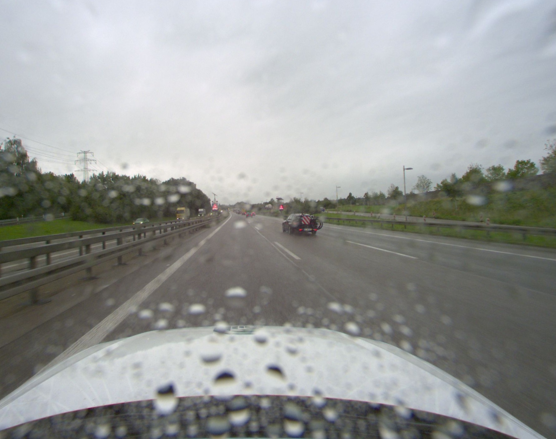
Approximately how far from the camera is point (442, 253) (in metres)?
11.8

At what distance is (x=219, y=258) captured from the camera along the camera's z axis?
10271mm

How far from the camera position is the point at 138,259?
985 cm

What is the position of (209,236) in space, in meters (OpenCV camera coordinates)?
(-4.65, 1.12, 19.71)

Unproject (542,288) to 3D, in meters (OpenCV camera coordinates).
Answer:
(4.85, 1.27, 6.55)

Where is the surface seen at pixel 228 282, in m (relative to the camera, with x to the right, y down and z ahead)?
(-1.16, 1.39, 6.72)

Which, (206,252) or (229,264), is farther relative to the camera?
(206,252)

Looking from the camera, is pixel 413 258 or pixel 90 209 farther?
pixel 90 209

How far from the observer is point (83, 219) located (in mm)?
55010

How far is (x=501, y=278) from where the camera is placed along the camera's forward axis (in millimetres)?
7527

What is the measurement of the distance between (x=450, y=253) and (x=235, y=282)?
28.1ft

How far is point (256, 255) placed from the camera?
10931 millimetres

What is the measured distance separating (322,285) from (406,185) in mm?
31351

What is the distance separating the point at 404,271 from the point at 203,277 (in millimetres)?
5055

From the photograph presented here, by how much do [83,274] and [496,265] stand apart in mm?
11210

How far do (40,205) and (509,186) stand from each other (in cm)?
9033

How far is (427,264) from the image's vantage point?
9.27m

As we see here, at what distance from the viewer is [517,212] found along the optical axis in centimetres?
3654

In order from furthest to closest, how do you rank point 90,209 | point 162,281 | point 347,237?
point 90,209 > point 347,237 > point 162,281

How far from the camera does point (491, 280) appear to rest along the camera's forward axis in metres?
7.18

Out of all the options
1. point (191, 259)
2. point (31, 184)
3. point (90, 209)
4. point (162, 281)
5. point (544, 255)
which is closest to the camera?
point (162, 281)

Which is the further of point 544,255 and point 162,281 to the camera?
point 544,255

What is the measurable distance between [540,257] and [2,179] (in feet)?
244
